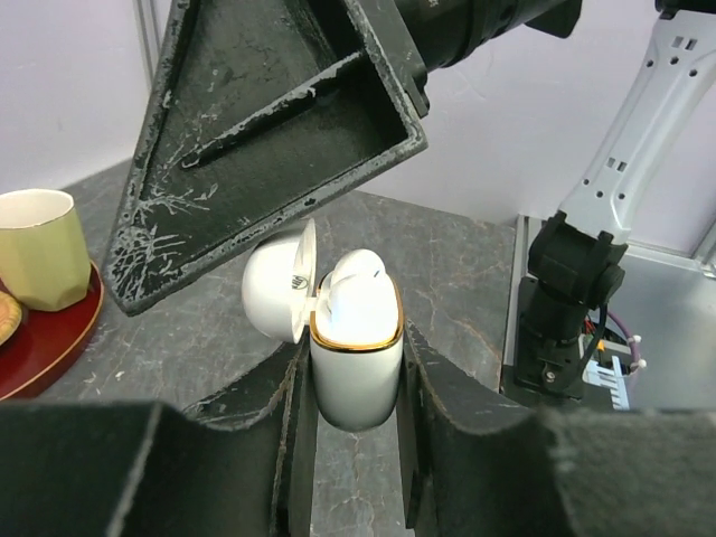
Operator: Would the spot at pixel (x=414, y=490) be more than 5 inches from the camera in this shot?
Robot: No.
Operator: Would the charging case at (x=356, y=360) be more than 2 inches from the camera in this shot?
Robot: Yes.
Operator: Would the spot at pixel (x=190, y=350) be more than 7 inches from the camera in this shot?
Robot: Yes.
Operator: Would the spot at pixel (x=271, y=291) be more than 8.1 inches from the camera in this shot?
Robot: No.
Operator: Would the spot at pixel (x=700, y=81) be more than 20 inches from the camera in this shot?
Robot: No.
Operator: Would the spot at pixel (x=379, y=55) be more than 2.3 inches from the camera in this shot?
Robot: Yes.
